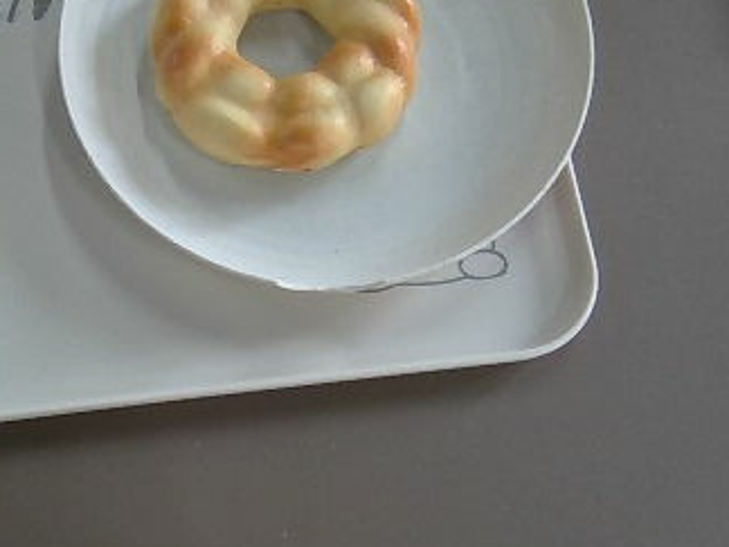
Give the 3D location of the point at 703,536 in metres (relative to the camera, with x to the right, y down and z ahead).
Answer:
(0.120, 0.094, 0.384)

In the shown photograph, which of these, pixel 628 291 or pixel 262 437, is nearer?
pixel 262 437

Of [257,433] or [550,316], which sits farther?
[550,316]

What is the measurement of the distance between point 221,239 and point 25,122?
9.2 centimetres

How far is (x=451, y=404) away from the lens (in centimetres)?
38.9

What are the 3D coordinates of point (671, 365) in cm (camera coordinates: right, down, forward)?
(11.4, 3.5, 40.7)

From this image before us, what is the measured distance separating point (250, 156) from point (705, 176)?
182 mm

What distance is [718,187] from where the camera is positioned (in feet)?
1.439

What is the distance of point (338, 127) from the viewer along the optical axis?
389 millimetres

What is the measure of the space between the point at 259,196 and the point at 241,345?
0.194ft

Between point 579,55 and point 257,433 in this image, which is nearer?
point 257,433

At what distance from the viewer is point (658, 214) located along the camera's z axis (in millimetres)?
430

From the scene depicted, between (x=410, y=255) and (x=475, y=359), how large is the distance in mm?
45

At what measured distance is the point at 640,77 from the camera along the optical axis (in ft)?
1.485

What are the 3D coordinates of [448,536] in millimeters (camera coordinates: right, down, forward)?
(30, 93, 370)

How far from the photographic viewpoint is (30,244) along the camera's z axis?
0.386 metres

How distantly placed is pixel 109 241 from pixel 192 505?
0.345ft

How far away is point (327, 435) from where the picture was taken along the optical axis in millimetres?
377

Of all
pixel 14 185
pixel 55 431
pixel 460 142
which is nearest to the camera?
pixel 55 431

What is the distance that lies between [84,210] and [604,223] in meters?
0.201

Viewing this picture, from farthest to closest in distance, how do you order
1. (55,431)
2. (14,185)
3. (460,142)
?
(460,142), (14,185), (55,431)

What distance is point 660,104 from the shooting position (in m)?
0.449

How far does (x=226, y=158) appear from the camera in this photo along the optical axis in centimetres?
39.2
